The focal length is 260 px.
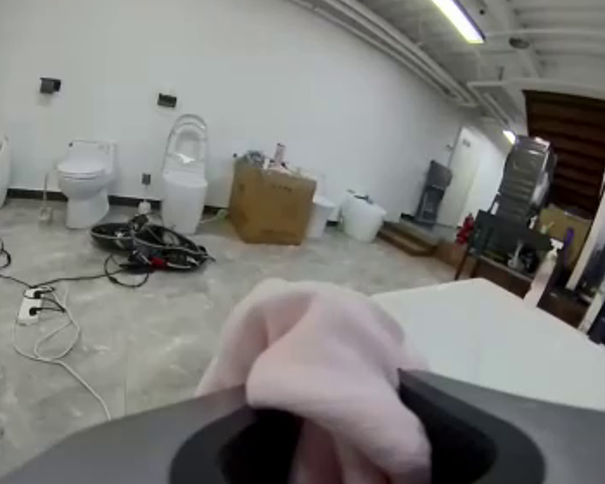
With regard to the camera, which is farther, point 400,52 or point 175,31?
point 400,52

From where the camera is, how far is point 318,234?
287.0 cm

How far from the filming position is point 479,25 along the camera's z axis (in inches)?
74.25

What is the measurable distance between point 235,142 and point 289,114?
66.5cm

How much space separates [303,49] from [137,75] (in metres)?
1.675

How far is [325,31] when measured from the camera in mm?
2489

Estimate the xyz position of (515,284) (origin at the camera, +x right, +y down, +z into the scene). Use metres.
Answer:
(2.388, 0.484, 2.304)

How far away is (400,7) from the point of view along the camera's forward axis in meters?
2.229

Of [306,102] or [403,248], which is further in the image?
[403,248]

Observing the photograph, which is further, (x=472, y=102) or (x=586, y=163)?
(x=472, y=102)

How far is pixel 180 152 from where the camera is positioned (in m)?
2.228

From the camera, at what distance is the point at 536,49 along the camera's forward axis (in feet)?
5.777

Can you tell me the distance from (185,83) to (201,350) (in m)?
2.354

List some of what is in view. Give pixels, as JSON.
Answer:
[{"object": "cloth", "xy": [339, 394]}]

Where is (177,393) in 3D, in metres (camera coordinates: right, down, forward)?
(-0.441, 0.504, 0.789)

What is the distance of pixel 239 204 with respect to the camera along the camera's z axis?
248.0 cm

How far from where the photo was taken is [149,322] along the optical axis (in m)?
1.076

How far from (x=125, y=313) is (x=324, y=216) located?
2059 mm
